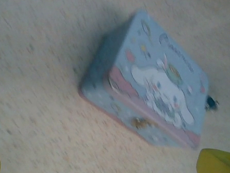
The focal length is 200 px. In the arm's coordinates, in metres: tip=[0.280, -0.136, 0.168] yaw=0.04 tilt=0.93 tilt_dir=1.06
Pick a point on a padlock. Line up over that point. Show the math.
Padlock: pixel (211, 101)
Going straight down, the gripper lands at: (16, 148)
Offset right in the picture ~ 0.397 m
Offset up in the picture ~ 0.093 m
Picture right, in the arm's axes = (cos(yaw), sin(yaw)) = (cos(0.04), sin(0.04)) = (0.999, 0.040)
Picture up, in the arm's axes = (-sin(yaw), cos(yaw)) = (-0.040, 0.999)
Move = offset right * picture right + offset up * picture up = 0.397 * (0.999, 0.040) + 0.093 * (-0.040, 0.999) = (0.393, 0.109) m
Target = tip + move = (0.280, -0.136) + (0.393, 0.109) = (0.673, -0.027) m
Length of the move = sqrt(0.393**2 + 0.109**2) = 0.408 m
Lined up before the move (within 0.02 m)? 0.408 >= 0.02, so no
